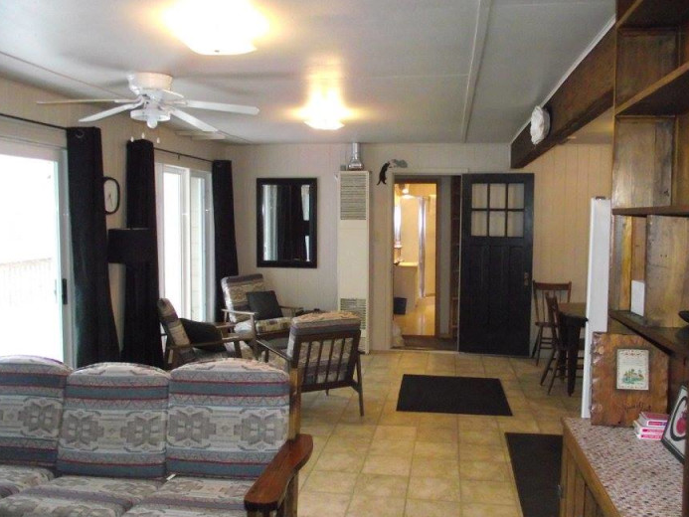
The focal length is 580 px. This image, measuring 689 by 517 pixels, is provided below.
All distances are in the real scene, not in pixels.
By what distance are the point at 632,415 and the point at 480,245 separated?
478 cm

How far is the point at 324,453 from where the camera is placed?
13.0 feet

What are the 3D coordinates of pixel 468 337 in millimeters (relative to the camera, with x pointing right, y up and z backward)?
(1457, -926, -6825)

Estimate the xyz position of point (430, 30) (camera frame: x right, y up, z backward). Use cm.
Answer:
(39, 104, -267)

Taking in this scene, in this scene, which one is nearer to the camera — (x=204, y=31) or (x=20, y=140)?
(x=204, y=31)

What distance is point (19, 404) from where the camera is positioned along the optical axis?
2.67 metres

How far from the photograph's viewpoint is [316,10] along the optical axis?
243cm

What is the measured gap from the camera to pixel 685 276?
185cm

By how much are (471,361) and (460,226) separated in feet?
5.05

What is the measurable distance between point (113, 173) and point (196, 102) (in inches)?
77.9

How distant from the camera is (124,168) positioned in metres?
4.96

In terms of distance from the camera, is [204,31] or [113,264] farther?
[113,264]

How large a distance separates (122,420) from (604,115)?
4137 mm

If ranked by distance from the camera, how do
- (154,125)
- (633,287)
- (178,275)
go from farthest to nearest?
1. (178,275)
2. (154,125)
3. (633,287)

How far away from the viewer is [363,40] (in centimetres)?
284

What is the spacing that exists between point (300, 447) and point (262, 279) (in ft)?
14.7

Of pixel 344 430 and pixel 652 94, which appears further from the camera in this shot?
pixel 344 430

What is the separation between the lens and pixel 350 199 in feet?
21.9

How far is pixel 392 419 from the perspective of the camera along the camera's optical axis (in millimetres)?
4661

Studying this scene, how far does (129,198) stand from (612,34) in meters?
3.85

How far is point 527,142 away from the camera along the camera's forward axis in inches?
206

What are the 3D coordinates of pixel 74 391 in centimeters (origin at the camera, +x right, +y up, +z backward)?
(-123, -61, -267)

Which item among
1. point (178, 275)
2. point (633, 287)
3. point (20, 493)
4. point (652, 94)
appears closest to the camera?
point (652, 94)
